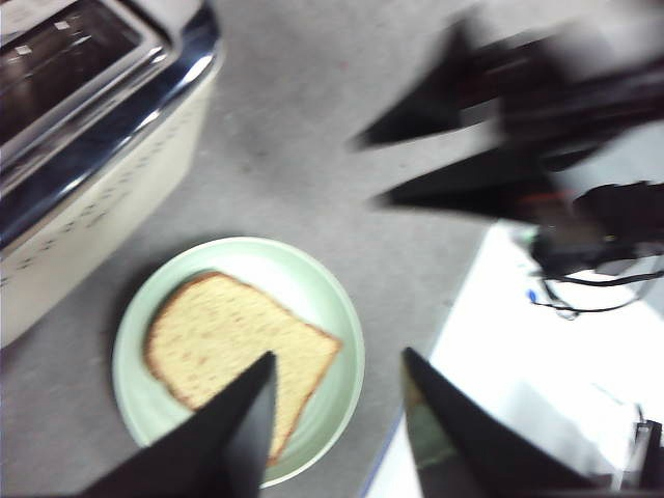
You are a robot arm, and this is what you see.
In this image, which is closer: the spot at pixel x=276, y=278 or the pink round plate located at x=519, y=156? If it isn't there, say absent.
absent
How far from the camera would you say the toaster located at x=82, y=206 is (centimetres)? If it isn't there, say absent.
24.3 centimeters from the camera.
